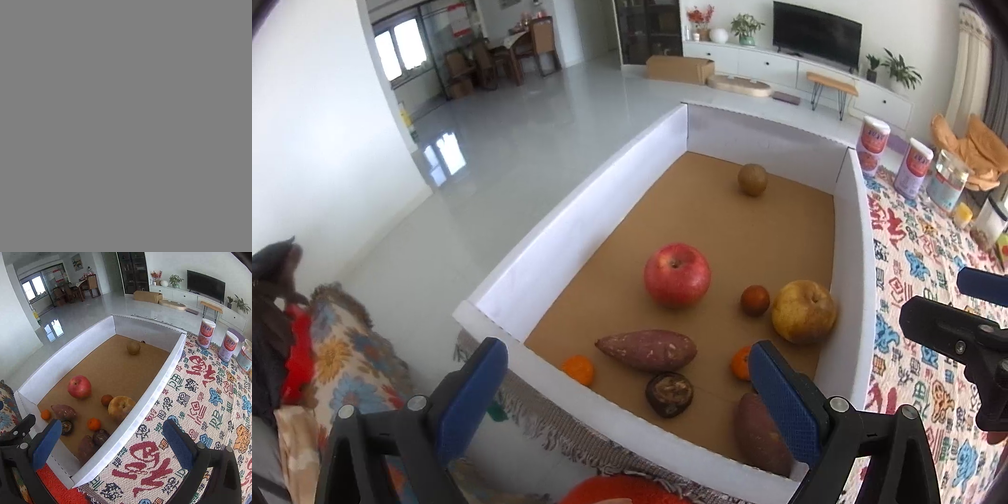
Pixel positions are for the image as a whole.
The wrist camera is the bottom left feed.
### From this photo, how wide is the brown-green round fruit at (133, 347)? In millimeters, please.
Just about 46 mm.

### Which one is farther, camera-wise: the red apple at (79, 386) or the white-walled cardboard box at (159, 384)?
The more distant is the red apple.

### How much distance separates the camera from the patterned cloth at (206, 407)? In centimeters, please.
It's roughly 25.2 cm from the lens.

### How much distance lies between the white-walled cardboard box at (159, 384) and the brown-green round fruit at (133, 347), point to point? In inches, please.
Roughly 7.9 in.

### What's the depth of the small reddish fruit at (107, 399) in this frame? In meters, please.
The small reddish fruit at (107, 399) sits about 0.281 m away.

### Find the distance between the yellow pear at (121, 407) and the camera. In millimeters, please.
Its depth is about 235 mm.

